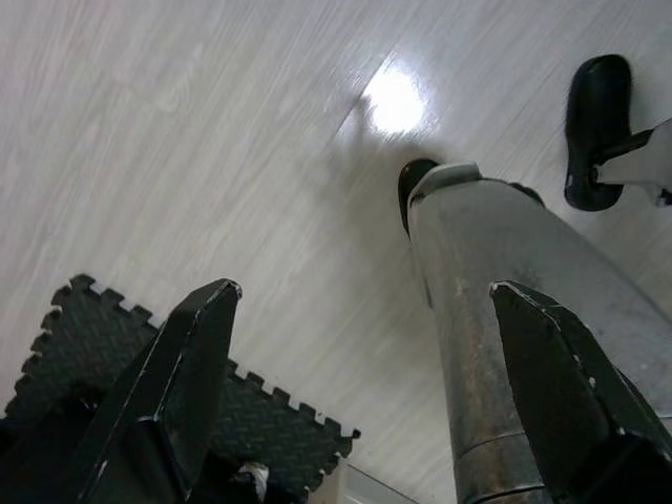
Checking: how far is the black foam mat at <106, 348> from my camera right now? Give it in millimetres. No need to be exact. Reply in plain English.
Depth: 692 mm.
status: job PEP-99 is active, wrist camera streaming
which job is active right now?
the active job is PEP-99.
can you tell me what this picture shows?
it's a view down past two dark gripper fingers at a pale wood-look floor, with a black interlocking mat at the lower left and a worn grey metal piece with black feet on the right.
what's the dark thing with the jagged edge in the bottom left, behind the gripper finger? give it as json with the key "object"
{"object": "black foam mat"}
